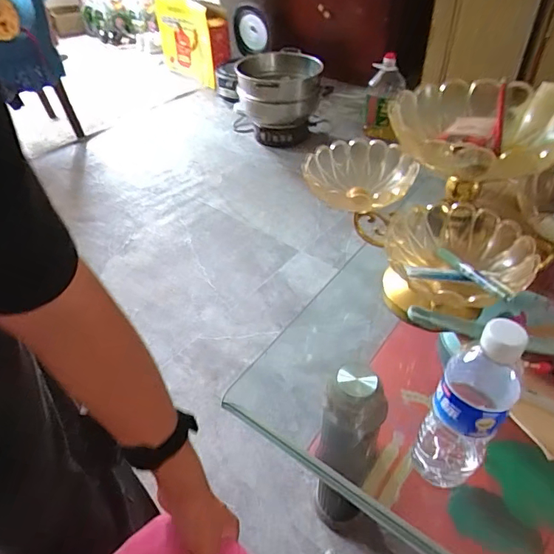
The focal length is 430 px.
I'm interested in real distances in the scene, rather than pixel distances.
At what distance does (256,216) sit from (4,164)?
1272mm

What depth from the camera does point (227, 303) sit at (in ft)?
4.083

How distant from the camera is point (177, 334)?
117.6cm

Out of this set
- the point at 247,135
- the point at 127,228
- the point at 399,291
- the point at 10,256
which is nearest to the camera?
the point at 10,256

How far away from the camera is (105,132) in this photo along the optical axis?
193.9 centimetres

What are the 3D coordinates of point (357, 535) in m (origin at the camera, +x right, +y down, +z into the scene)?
(0.150, 0.480, 0.805)

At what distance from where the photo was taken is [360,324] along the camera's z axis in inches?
45.04

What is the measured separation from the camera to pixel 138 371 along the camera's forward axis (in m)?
0.343

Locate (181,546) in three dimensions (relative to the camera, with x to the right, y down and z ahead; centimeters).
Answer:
(-9.3, 26.3, 42.2)

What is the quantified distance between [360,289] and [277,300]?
0.241 m

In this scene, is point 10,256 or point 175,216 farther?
point 175,216

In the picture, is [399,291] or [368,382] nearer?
[368,382]

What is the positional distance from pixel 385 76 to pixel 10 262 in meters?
1.614

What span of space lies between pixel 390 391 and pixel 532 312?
0.993 feet

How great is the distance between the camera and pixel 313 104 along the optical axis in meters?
1.626

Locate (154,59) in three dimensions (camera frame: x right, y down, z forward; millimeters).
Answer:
(-676, -1196, 2381)

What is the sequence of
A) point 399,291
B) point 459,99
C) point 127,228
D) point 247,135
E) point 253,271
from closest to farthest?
point 459,99 < point 399,291 < point 253,271 < point 127,228 < point 247,135

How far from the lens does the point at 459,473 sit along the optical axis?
0.454m

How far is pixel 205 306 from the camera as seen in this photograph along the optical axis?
1.221 meters

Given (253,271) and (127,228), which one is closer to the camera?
(253,271)

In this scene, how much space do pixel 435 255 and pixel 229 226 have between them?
1.054 meters

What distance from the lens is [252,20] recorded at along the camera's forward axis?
5.977 feet

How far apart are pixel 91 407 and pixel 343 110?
6.451 feet
